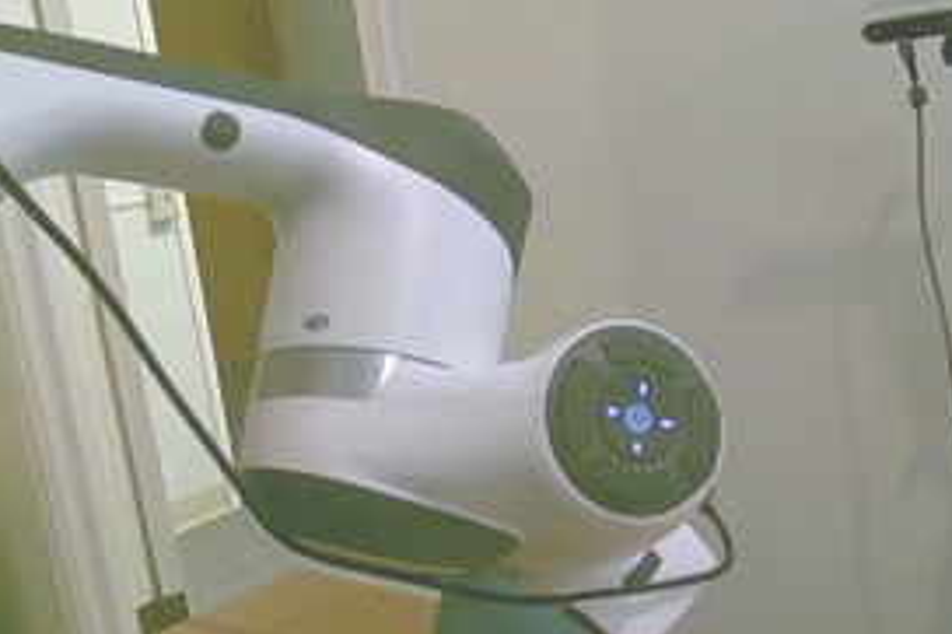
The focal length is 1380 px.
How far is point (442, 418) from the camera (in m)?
0.485
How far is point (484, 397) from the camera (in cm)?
48.2
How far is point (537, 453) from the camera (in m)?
0.471
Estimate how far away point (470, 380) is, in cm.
48.7
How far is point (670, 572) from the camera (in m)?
0.625
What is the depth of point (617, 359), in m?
0.480
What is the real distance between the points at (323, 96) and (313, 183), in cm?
3.2
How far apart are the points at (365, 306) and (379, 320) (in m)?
0.007
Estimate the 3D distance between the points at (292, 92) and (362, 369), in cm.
10.6
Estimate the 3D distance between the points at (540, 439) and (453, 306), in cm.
7.2
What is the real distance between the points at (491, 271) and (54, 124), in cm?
16.7
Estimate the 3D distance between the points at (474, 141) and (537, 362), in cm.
9.9
